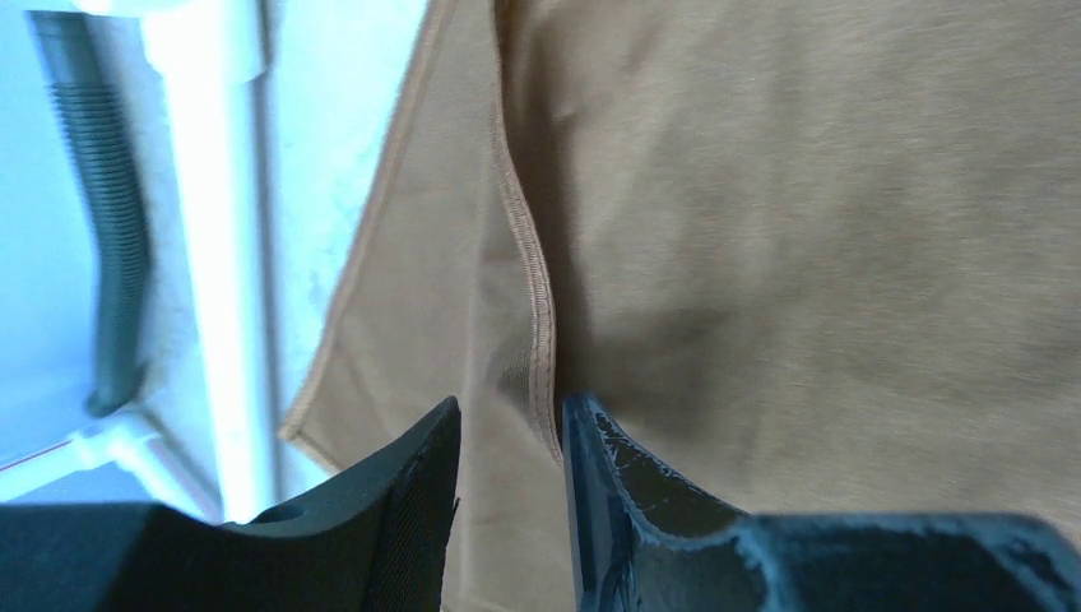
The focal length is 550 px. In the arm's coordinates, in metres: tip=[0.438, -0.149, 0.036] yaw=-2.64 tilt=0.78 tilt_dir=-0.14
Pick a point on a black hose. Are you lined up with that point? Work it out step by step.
Black hose: at (88, 109)
Going straight down, the gripper lands at: (542, 389)
Offset right in the image ~ -0.268 m
Offset up in the image ~ 0.068 m
Image right, in the arm's axes = (cos(yaw), sin(yaw)) = (cos(-2.64), sin(-2.64)) = (-0.877, -0.481)
Image up, in the arm's axes = (-sin(yaw), cos(yaw)) = (0.481, -0.877)
Move = offset right * image right + offset up * image up = -0.268 * (-0.877, -0.481) + 0.068 * (0.481, -0.877) = (0.268, 0.069) m
Target = tip + move = (0.438, -0.149) + (0.268, 0.069) = (0.706, -0.080) m
Distance to move = sqrt(0.268**2 + 0.069**2) = 0.277 m
Lined up (within 0.02 m)? 0.277 >= 0.02, so no
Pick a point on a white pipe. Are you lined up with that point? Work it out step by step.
White pipe: at (200, 32)
Going straight down, the gripper lands at: (542, 389)
Offset right in the image ~ -0.124 m
Offset up in the image ~ 0.096 m
Image right, in the arm's axes = (cos(yaw), sin(yaw)) = (cos(-2.64), sin(-2.64)) = (-0.877, -0.481)
Image up, in the arm's axes = (-sin(yaw), cos(yaw)) = (0.481, -0.877)
Move = offset right * image right + offset up * image up = -0.124 * (-0.877, -0.481) + 0.096 * (0.481, -0.877) = (0.155, -0.025) m
Target = tip + move = (0.438, -0.149) + (0.155, -0.025) = (0.593, -0.174) m
Distance to move = sqrt(0.155**2 + (-0.025)**2) = 0.157 m
Lined up (within 0.02 m)? 0.157 >= 0.02, so no
